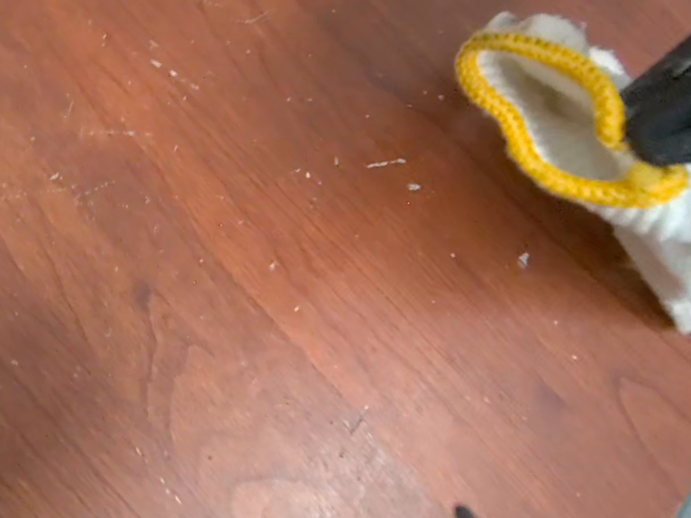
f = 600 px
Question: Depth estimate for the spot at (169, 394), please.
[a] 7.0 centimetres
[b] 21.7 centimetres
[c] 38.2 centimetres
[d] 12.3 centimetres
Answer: b

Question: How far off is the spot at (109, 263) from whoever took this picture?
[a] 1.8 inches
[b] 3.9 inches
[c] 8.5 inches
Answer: c

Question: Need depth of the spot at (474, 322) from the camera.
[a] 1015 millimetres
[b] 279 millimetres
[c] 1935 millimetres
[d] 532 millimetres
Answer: b

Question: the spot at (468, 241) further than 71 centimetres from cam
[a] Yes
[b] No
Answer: b

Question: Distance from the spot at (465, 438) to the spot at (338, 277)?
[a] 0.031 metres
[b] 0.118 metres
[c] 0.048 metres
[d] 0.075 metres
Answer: d

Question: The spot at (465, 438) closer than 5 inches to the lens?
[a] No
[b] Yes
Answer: a

